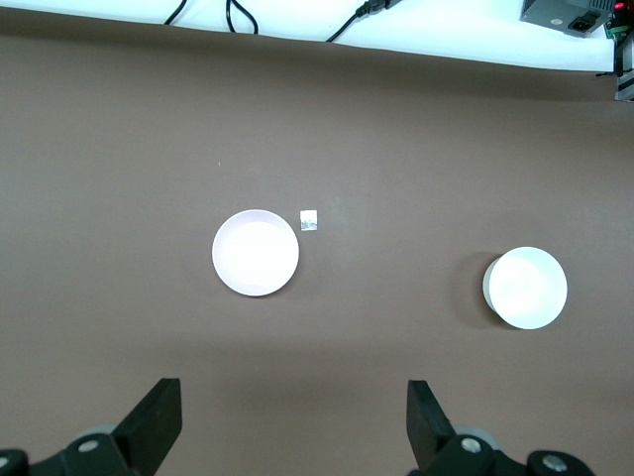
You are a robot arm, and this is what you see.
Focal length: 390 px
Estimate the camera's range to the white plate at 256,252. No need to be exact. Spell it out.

fifty-seven centimetres

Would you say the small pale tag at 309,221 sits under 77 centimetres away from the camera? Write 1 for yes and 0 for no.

1

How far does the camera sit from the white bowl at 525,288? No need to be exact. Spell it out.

fifty-nine centimetres

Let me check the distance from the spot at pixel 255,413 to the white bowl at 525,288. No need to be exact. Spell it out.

forty-five centimetres

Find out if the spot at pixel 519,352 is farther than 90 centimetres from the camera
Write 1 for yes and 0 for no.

0

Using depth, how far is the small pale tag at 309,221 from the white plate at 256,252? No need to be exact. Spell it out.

nine centimetres

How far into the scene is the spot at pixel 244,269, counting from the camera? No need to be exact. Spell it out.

fifty-seven centimetres

